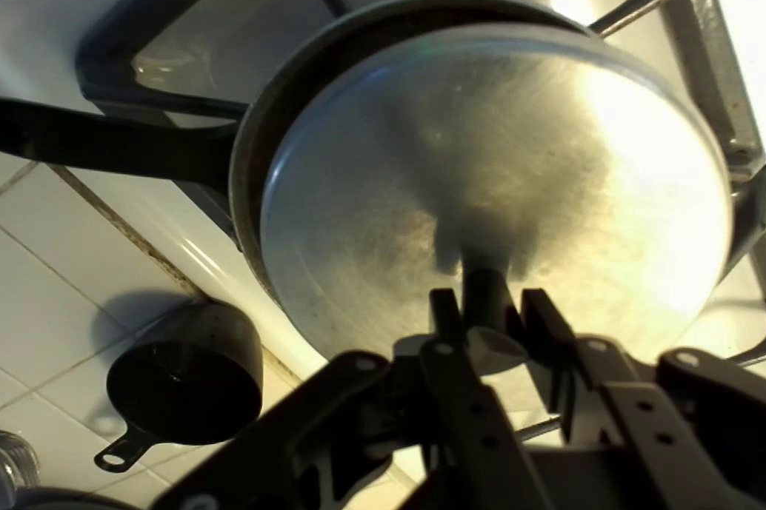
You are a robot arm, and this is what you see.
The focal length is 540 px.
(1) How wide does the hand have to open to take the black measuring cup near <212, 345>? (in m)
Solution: Approximately 0.097 meters
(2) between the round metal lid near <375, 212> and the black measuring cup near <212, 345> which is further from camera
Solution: The black measuring cup
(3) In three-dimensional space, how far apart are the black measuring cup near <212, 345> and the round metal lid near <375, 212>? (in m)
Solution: Approximately 0.188 meters
